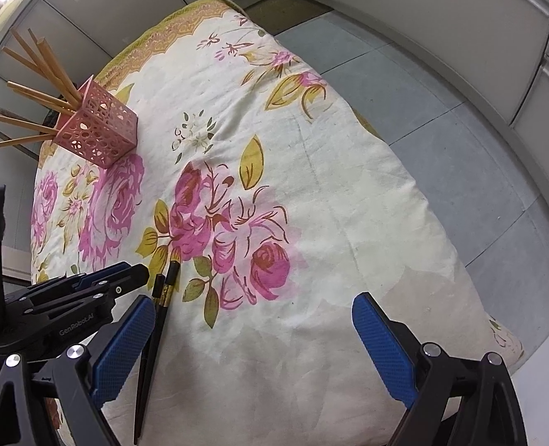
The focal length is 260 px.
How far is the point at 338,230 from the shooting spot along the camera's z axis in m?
0.17

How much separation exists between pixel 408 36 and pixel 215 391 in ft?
2.62

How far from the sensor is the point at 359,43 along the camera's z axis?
0.62 metres

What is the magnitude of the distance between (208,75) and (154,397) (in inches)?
14.78

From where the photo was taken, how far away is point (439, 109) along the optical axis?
19.31 inches

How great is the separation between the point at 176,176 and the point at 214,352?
172 millimetres

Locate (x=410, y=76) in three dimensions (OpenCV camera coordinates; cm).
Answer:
(37.6, -39.6, 53.9)

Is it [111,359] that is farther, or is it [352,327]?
[352,327]

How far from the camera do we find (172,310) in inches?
7.91

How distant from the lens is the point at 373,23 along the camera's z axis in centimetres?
56.3

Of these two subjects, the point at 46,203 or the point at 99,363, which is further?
the point at 46,203

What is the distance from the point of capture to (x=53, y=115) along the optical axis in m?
0.74

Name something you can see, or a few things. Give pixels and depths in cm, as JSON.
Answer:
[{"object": "worktop", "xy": [341, 244], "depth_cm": 16.9}]

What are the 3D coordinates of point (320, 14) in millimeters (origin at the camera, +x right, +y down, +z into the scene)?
(198, -800, 729)

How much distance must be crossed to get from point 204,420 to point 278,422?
2.60 inches

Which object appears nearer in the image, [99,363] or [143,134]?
[99,363]

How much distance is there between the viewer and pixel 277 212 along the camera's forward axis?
0.638ft

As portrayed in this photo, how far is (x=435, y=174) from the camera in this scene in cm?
46.0
